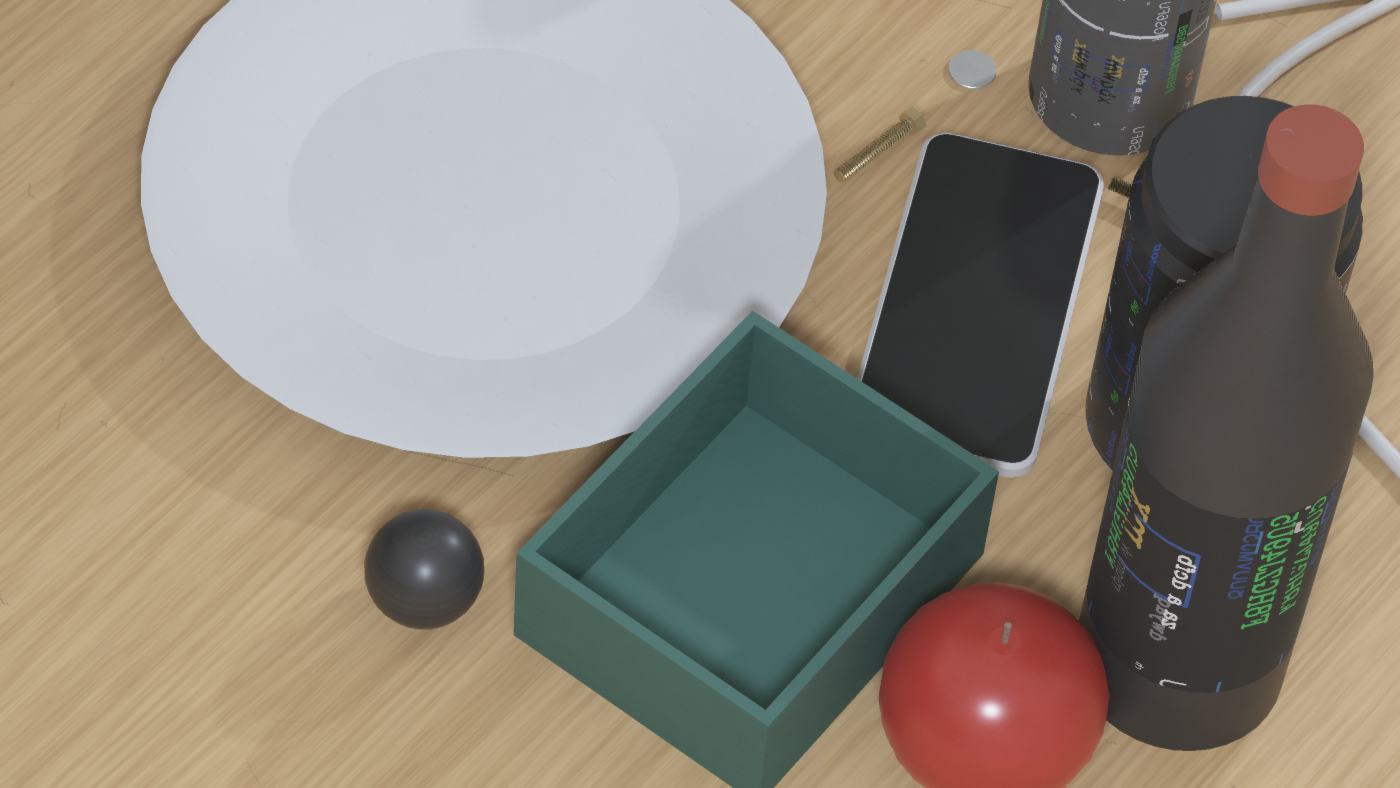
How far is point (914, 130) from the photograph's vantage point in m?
1.762

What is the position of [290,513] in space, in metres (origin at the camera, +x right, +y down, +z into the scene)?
(-0.149, 0.043, 1.650)

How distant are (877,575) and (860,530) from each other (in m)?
0.020

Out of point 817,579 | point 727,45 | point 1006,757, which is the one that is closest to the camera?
point 1006,757

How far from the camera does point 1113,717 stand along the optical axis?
161.3 cm

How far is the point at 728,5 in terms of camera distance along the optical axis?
1.772 metres

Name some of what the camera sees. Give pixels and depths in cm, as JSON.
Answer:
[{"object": "coin", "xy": [972, 70], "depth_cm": 178.3}, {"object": "bolt", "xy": [882, 143], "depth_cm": 175.4}]

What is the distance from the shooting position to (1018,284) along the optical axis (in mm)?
1716

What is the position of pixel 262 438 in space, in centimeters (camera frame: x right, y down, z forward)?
(-16.1, 1.6, 166.8)

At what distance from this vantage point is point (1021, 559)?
5.430 feet

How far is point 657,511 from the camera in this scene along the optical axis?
165.5 centimetres

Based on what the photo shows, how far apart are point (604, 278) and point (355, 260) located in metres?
0.094

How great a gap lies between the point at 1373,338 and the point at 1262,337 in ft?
0.964

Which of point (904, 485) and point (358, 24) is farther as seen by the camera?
point (358, 24)

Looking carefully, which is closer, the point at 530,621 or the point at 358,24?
the point at 530,621

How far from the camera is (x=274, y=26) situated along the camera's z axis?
1760 mm

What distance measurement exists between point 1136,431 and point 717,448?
8.76 inches

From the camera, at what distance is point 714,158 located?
1742 millimetres
